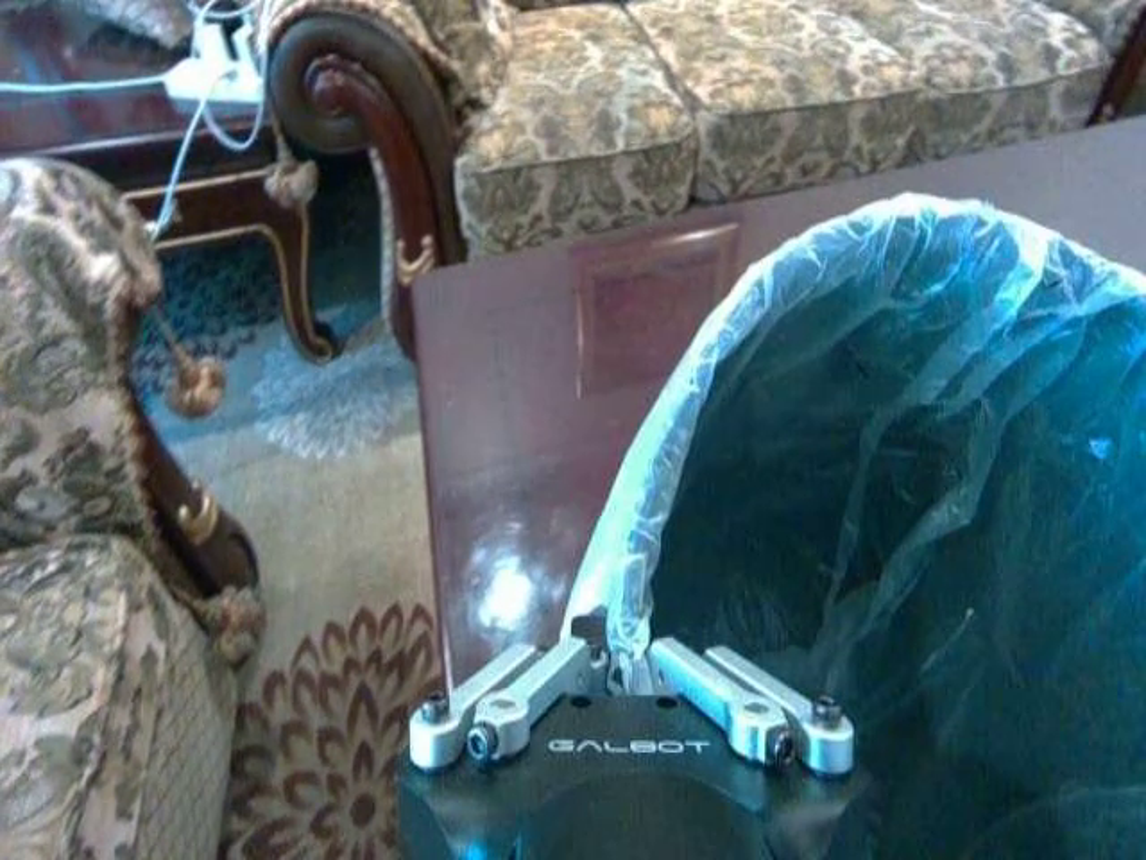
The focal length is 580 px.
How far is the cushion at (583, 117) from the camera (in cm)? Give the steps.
Physical size ~ 46.8 cm
Edge pixels: (464, 143), (677, 97)
Size in the image = sqrt((677 - 464)**2 + (143 - 97)**2) = 218 px
Distance from the camera = focal length * physical size / size in the image = 580 * 46.8 / 218 = 124.5 cm
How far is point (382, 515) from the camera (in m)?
1.238
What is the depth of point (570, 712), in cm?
13.5
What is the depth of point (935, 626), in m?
0.280
